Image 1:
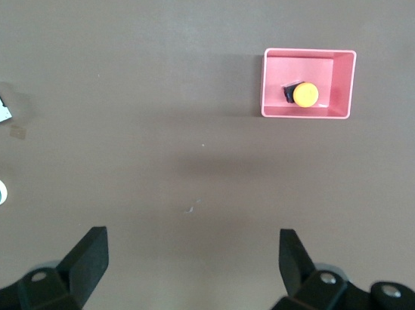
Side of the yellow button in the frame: right.
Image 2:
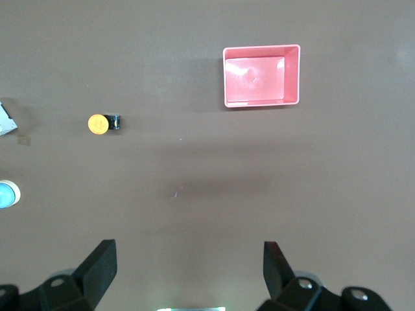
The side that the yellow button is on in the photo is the left.
